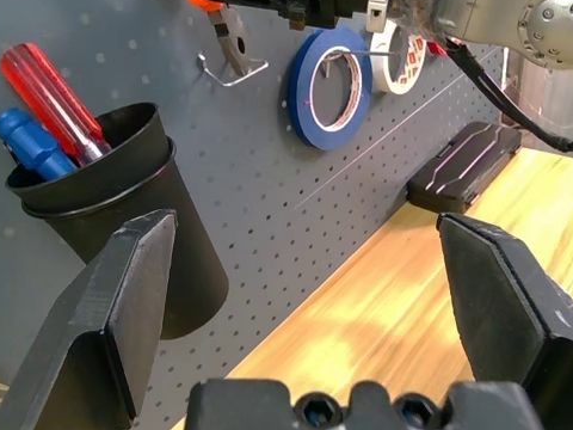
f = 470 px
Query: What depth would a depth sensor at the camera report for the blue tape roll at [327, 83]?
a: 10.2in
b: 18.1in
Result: b
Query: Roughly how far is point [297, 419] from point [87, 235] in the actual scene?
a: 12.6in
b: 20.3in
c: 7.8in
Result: c
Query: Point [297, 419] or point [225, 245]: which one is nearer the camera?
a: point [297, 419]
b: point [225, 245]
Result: a
